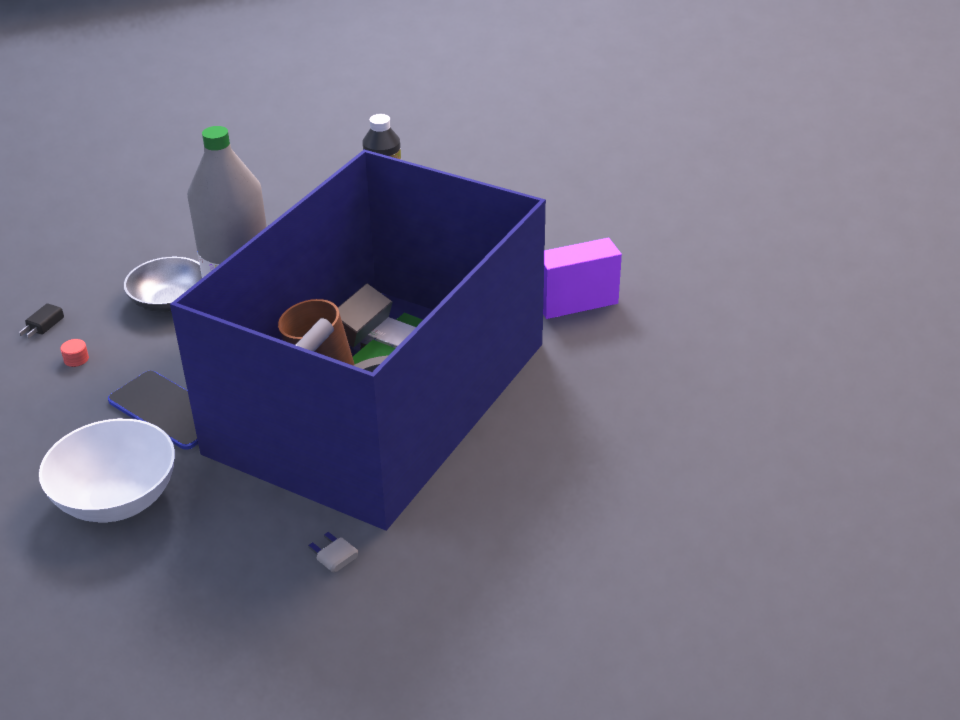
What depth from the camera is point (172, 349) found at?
65.29 inches

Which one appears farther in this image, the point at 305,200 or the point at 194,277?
the point at 194,277

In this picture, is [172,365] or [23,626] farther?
[172,365]

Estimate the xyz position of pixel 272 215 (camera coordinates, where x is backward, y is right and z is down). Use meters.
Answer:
(-1.912, -0.313, -0.218)

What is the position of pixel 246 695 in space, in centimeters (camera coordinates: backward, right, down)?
(-123.0, -22.6, 32.5)

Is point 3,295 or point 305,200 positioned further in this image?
point 3,295

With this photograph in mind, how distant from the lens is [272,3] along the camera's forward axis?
2.534m

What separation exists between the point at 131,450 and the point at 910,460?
907 mm

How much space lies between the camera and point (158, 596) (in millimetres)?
1329

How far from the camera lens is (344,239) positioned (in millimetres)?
1635

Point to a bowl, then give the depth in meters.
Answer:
(161, 282), 1.766 meters

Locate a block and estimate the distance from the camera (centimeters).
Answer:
(363, 313), 159.6 centimeters

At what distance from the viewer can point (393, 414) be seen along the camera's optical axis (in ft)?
4.355

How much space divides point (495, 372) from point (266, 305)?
287mm

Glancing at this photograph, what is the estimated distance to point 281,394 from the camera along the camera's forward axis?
1.354m

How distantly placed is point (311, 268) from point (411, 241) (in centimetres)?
15.0

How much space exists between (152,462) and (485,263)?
0.448 metres

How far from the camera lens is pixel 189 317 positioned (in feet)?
4.457

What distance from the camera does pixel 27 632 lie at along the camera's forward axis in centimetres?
129.4
